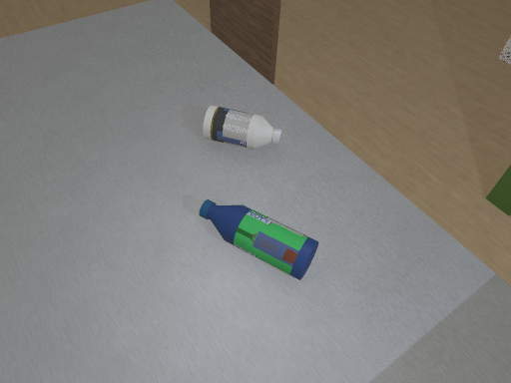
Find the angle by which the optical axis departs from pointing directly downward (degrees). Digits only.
40
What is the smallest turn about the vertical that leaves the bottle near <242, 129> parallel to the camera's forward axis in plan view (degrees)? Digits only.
76
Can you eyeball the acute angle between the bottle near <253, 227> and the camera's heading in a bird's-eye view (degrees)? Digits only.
62
